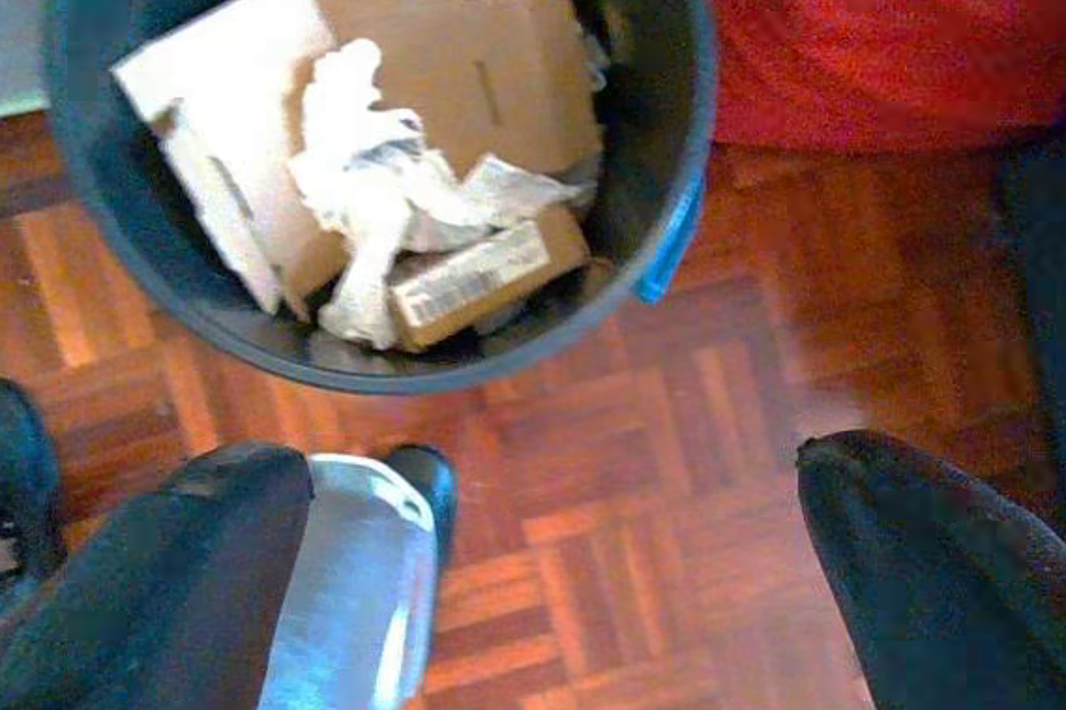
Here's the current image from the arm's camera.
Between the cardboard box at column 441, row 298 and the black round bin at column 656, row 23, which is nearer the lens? black round bin
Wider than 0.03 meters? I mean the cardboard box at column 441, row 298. Yes
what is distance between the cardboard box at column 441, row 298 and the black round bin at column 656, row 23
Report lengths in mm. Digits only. 189
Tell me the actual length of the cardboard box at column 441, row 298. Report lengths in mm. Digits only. 127
